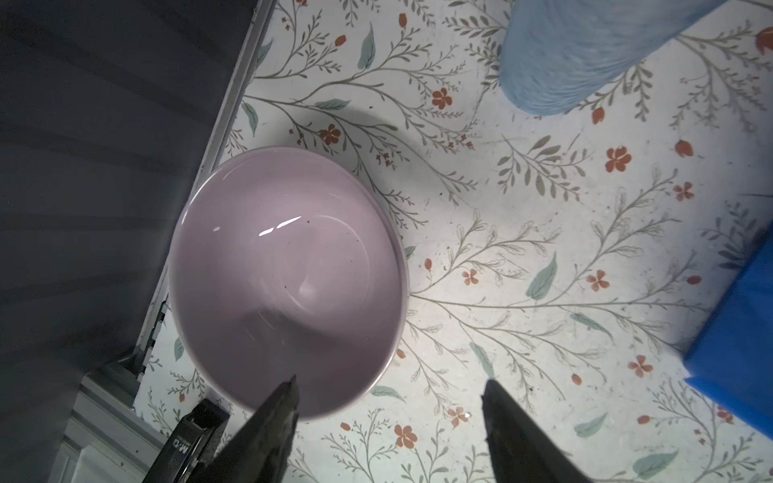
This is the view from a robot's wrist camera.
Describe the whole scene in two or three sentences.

A glossy, pale pink bowl sits empty on a white surface patterned with leafy sprigs and small reddish flowers. A light blue, rounded object stands at the top, and a bright blue item is partly visible at the right edge. Dark grey ribbed panels run along the left side, and two dark gripper fingertips poke in at the bottom.

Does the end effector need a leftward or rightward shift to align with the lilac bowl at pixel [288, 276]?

left

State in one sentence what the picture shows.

The picture shows an empty pinkish bowl on a floral-patterned surface, with blue objects nearby and dark gripper fingers at the bottom.

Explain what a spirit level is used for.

A spirit level is used to check whether a surface is perfectly horizontal or vertical.

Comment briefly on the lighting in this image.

Somewhat dim, with darkened corners

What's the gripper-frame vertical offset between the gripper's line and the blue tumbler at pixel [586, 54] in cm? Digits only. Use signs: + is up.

+10.3

